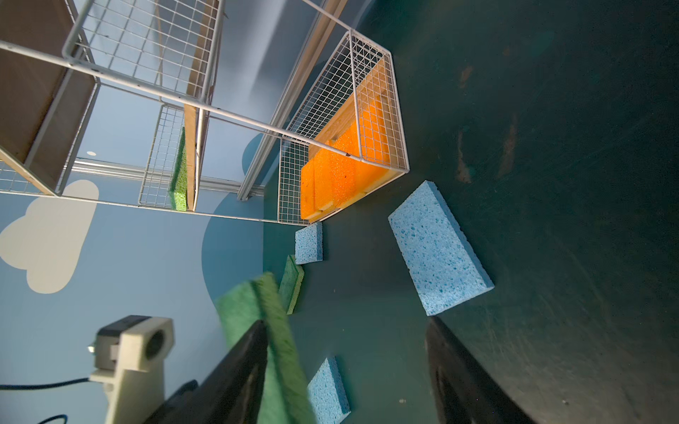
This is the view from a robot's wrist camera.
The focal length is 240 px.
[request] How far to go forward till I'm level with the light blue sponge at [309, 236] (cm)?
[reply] 37.3 cm.
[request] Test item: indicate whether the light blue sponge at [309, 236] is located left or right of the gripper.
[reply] Left.
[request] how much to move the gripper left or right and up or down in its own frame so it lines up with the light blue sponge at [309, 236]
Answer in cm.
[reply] 6.9 cm to the left, 21.1 cm down.
